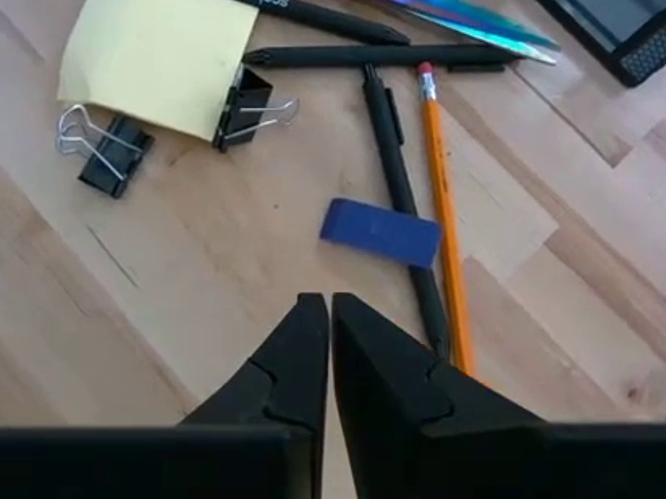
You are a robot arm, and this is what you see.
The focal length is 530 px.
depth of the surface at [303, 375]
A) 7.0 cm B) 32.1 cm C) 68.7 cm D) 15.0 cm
A
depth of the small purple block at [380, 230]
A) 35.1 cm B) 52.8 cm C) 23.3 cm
C
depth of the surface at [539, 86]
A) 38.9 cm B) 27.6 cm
B
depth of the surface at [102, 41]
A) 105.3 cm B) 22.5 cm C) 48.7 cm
B
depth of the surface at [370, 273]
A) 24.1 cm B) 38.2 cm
A
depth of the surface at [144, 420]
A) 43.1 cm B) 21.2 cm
B
